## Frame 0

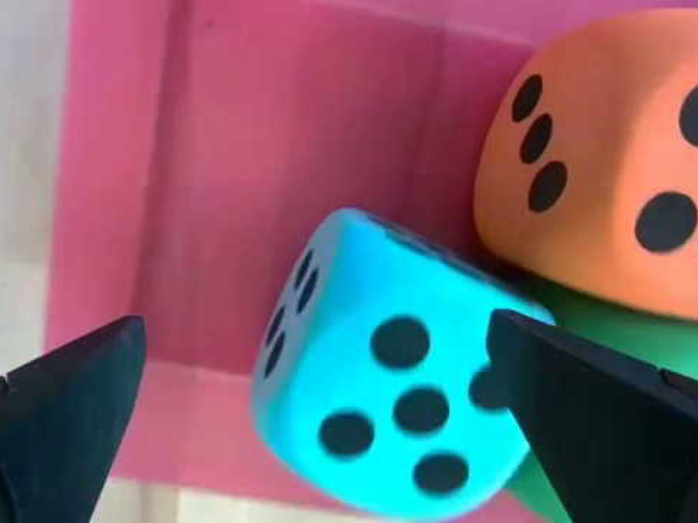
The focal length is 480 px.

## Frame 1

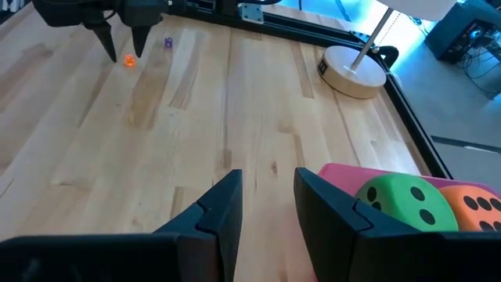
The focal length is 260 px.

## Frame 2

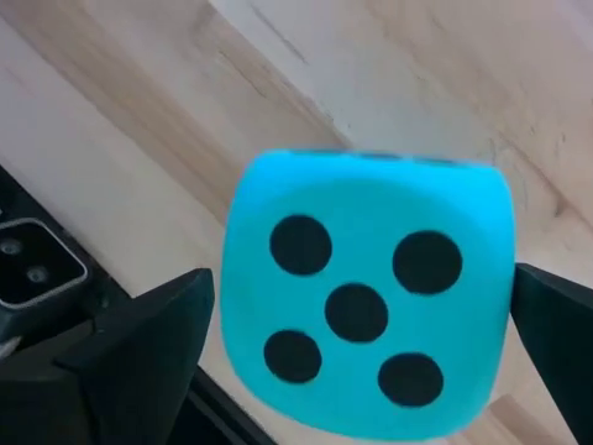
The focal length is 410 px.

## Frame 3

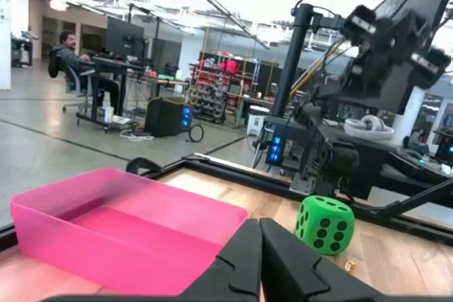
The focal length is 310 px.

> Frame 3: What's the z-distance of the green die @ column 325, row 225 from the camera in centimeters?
Approximately 50.2 cm
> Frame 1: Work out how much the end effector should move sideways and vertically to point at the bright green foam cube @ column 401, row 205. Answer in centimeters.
Right by 14.5 cm, down by 9.8 cm
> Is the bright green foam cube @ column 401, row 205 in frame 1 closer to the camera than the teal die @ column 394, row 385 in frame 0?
Nope
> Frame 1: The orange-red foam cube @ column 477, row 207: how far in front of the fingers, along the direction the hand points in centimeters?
Approximately 14.2 cm
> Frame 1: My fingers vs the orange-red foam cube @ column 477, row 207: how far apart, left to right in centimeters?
Right by 24.3 cm
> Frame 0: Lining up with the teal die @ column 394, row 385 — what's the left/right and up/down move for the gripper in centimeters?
Right by 2.1 cm, down by 2.6 cm
